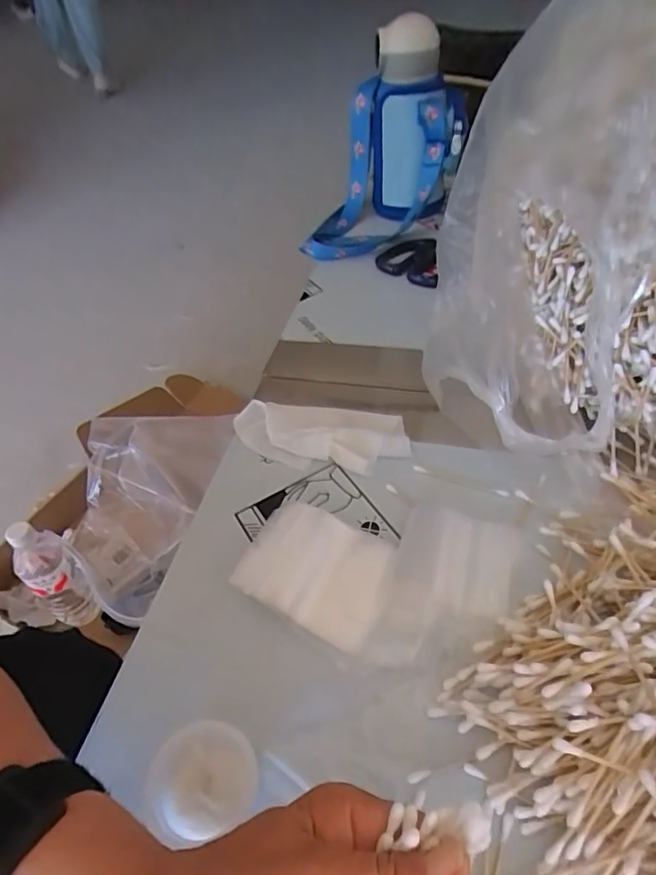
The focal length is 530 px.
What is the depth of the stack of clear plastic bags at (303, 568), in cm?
34.5
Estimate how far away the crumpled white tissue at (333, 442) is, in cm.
43.5
